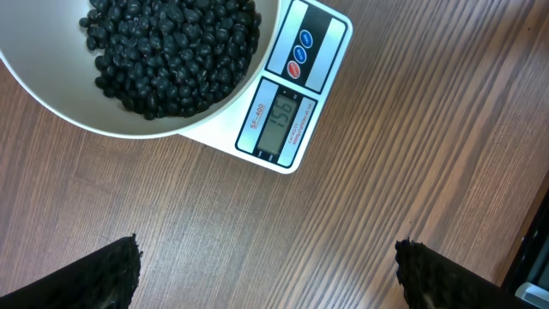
sideways move to the bowl at pixel [46, 56]	14.8 cm to the left
L/R of the scale at pixel [262, 130] w.r.t. gripper	left
forward gap from the gripper tips along the tool axis to the bowl at pixel [46, 56]	11.9 cm
gripper line to the bowl at pixel [46, 56], vertical (wrist cam)	5.1 cm up
